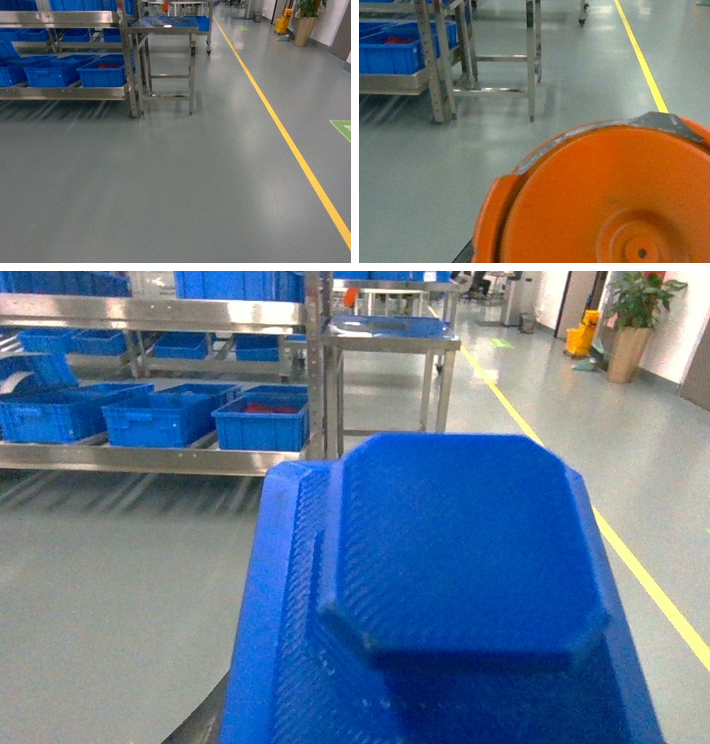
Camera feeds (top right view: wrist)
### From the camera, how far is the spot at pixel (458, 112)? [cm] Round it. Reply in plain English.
The camera is separated from the spot at pixel (458, 112) by 227cm.

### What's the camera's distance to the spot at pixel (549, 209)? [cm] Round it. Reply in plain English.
The camera sees the spot at pixel (549, 209) at a depth of 8cm.

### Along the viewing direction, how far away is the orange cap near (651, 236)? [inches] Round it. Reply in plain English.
From the viewpoint of this photo, the orange cap near (651, 236) is 3in away.

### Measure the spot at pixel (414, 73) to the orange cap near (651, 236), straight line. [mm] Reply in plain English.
The direct distance between the spot at pixel (414, 73) and the orange cap near (651, 236) works out to 1939mm.

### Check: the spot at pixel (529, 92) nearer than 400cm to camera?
Yep.

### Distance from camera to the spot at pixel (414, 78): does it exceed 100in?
Nope.

